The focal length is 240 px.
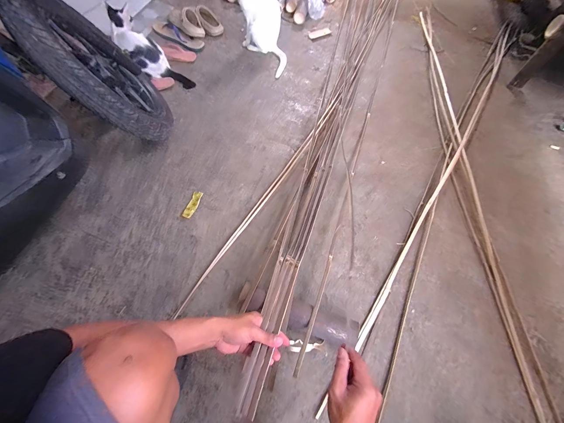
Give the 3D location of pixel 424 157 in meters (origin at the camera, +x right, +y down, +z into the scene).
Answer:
(0.588, -0.221, 1.014)

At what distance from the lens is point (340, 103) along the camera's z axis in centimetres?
111.4

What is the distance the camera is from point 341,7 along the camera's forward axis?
1.568 meters

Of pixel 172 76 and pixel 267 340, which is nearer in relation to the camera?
pixel 267 340

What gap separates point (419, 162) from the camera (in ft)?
3.287

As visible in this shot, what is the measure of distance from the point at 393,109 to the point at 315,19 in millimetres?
796

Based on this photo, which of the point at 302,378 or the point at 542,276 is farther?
the point at 542,276

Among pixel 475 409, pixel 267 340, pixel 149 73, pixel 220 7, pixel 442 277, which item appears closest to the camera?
pixel 267 340

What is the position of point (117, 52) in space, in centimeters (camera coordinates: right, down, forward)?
(-49.1, -47.4, 73.0)

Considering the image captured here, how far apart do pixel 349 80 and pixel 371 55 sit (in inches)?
11.02

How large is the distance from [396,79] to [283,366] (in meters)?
1.379

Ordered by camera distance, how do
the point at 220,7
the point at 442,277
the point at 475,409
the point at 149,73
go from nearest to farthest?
the point at 475,409 → the point at 442,277 → the point at 149,73 → the point at 220,7

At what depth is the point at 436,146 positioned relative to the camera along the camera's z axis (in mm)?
1041

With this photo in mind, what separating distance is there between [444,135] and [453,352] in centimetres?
85.9

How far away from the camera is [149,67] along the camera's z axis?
105.7 cm

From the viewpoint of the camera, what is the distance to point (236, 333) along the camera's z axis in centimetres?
46.4

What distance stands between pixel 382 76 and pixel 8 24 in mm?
1370

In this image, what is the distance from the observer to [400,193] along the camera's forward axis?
0.913 meters

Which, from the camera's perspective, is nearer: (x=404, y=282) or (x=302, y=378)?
(x=302, y=378)

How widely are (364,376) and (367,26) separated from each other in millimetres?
1769

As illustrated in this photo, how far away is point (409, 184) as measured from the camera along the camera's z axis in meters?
0.937

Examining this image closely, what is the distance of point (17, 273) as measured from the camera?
0.703m

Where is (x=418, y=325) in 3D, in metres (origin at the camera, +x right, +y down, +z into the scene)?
(0.381, 0.319, 0.685)
